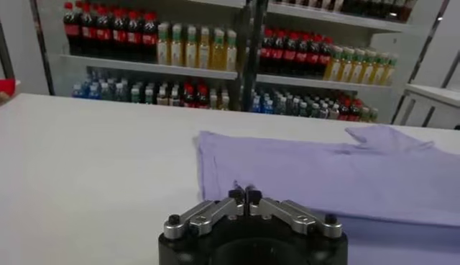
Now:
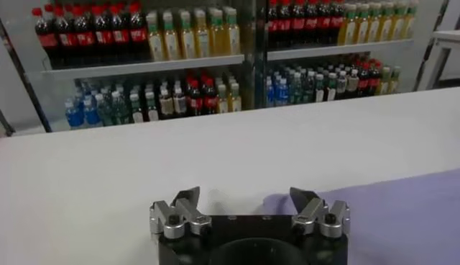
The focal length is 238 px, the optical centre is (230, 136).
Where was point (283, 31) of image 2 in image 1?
[275, 59]
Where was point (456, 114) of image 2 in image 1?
[355, 139]
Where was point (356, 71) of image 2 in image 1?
[337, 106]
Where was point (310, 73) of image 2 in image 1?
[295, 99]
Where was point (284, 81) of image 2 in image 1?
[270, 102]
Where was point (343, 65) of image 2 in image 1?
[329, 98]
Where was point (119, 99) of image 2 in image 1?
[122, 90]
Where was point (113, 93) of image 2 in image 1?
[117, 85]
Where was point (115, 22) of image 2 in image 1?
[131, 25]
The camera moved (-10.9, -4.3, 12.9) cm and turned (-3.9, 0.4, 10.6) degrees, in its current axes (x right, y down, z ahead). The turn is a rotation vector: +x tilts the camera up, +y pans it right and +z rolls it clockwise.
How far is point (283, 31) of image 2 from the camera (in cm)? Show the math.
In image 1: (275, 59)
Lens distortion: small
With the camera's turn undone = (275, 59) rotated by (3.9, -0.4, -10.6) degrees = (258, 34)
Disparity in x = 258 − 283 = -25 px
Pixels from centre = 258 − 230 = 28 px
Depth = (focal length × move right − pixels from centre × move ahead) ÷ disparity = (238 × (-10.9) − 28 × 12.9) ÷ (-25) = (-2594.2 − 361.2) ÷ (-25) = -2955.4 ÷ (-25) = 118.2 cm
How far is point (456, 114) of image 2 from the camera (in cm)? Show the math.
In image 1: (355, 139)
Lens distortion: small
With the camera's turn undone = (355, 139) rotated by (3.9, -0.4, -10.6) degrees = (350, 100)
Disparity in x = 350 − 456 = -106 px
Pixels from centre = 350 − 230 = 120 px
Depth = (focal length × move right − pixels from centre × move ahead) ÷ disparity = (238 × (-10.9) − 120 × 12.9) ÷ (-106) = (-2594.2 − 1548) ÷ (-106) = -4142.2 ÷ (-106) = 39.1 cm
